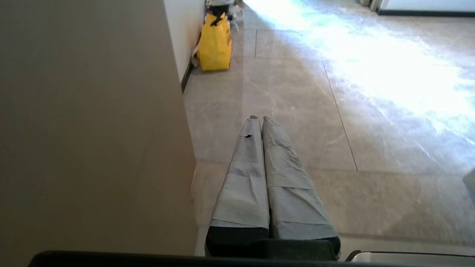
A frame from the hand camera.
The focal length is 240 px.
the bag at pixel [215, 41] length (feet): 1.0
